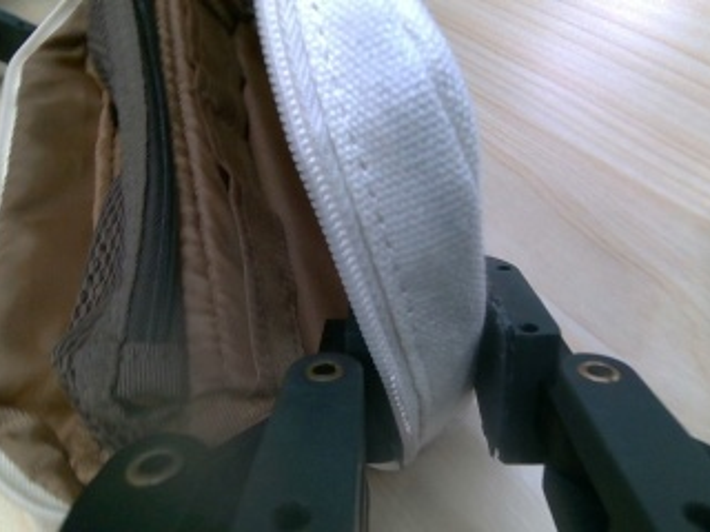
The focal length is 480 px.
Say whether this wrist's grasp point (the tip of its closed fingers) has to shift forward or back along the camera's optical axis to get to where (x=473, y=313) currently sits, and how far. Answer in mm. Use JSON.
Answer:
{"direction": "back", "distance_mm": 31}

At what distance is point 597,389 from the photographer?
65 millimetres

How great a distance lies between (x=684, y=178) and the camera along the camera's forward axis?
0.536ft

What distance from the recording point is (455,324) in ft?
0.259

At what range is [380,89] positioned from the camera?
0.067 meters

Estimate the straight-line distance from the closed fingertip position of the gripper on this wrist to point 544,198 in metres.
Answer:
0.081

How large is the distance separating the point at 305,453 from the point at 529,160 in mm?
155

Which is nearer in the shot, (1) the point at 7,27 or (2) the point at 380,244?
(2) the point at 380,244

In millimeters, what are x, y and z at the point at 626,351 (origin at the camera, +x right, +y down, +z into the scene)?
(79, 25, 133)

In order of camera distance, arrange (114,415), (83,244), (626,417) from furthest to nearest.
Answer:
1. (83,244)
2. (114,415)
3. (626,417)

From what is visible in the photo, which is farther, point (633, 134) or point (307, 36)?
point (633, 134)

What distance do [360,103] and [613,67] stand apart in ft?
0.612

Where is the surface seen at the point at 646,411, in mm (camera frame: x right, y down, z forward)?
(38, 19, 59)

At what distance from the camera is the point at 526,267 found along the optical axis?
15.3 centimetres

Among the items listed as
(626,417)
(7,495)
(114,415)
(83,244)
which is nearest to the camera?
(626,417)

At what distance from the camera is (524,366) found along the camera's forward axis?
0.073 m

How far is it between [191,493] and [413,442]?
0.127 feet

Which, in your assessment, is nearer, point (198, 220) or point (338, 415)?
point (338, 415)

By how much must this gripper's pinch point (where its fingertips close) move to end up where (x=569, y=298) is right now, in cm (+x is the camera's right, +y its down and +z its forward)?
(4.9, 0.4, 3.4)

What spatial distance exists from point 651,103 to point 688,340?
105mm

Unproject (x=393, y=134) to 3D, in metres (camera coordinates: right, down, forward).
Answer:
(0.006, -0.019, 0.067)

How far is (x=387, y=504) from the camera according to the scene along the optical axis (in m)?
0.122

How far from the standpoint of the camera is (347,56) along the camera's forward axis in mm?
66

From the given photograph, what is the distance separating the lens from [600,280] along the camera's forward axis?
0.147 m

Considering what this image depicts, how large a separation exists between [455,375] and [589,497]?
0.094 ft

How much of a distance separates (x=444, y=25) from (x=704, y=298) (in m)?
0.171

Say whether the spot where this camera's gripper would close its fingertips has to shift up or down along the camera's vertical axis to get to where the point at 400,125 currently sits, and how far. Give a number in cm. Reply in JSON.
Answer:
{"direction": "up", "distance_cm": 2.6}
